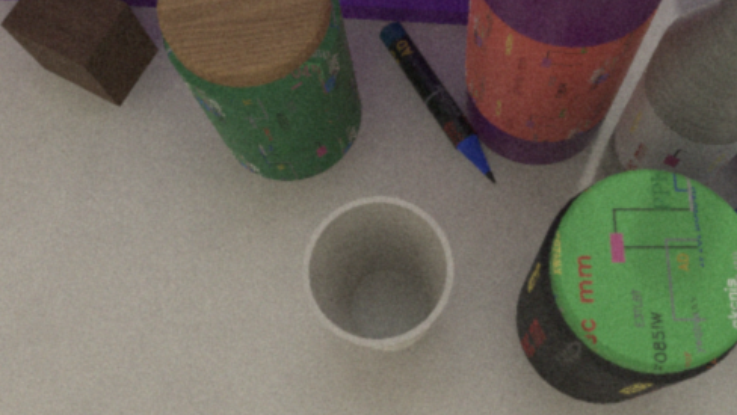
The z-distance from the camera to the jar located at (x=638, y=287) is 13.4 inches.
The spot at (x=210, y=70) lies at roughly 15.0 inches from the camera.
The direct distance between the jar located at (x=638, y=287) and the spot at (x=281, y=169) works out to 8.9 inches.
